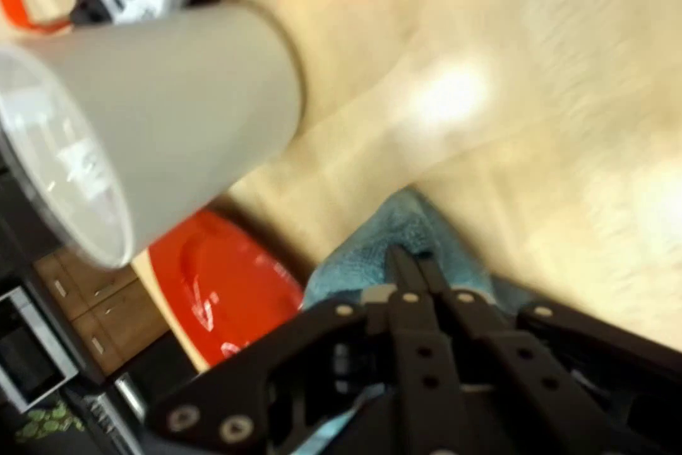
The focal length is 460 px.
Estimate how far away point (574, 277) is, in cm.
20.7
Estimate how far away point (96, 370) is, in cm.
254.4
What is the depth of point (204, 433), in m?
0.080
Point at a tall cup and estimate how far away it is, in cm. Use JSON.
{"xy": [141, 111], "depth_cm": 17.5}
